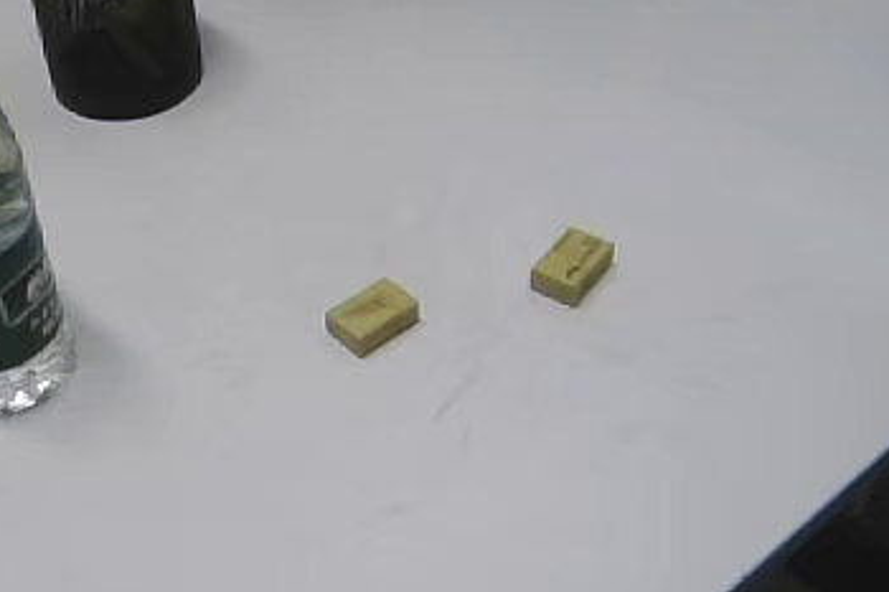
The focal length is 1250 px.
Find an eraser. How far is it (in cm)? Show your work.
Pixel: (374, 313)
Edge pixels: (336, 340), (409, 294)
Span in the image = sqrt((409 - 336)^2 + (340 - 294)^2) = 86 px
Actual span: about 3.5 cm
Distance from the camera = focal length * actual span / span in the image = 1250 * 3.5 / 86 = 50.9 cm
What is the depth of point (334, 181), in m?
0.571
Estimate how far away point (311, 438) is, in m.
0.468
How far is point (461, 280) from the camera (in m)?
0.520
